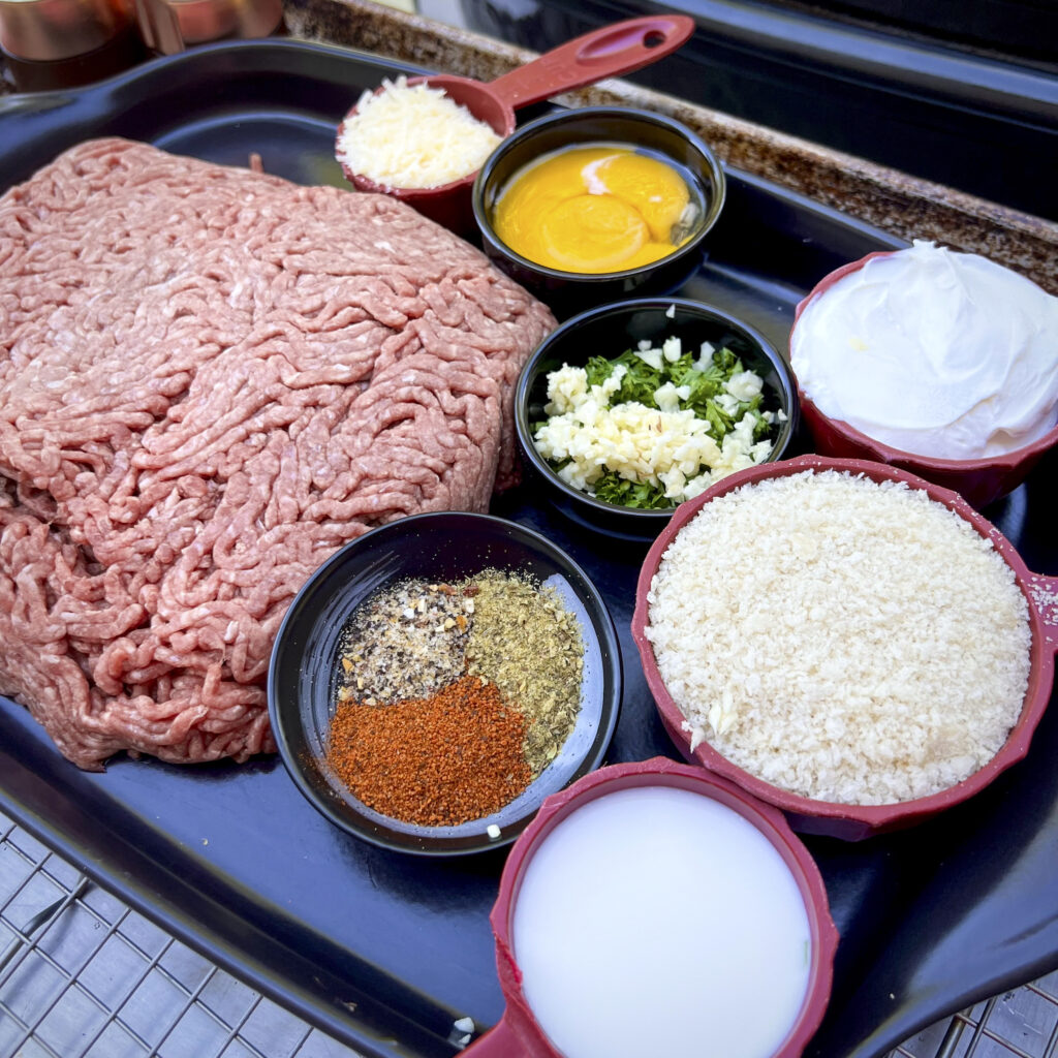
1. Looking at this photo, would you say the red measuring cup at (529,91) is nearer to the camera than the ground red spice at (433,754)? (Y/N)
N
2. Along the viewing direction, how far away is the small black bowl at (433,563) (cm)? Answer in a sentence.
From the viewpoint of this photo, the small black bowl at (433,563) is 38 centimeters away.
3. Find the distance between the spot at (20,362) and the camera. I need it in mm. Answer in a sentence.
In this image, the depth of the spot at (20,362) is roughly 405 millimeters.
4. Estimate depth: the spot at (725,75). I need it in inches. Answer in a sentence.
The spot at (725,75) appears at a camera distance of 20 inches.
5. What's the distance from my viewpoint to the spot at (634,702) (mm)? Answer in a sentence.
The spot at (634,702) lies at roughly 378 millimeters from the camera.
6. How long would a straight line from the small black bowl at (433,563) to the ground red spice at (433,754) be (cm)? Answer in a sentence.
The small black bowl at (433,563) and the ground red spice at (433,754) are 6 centimeters apart.
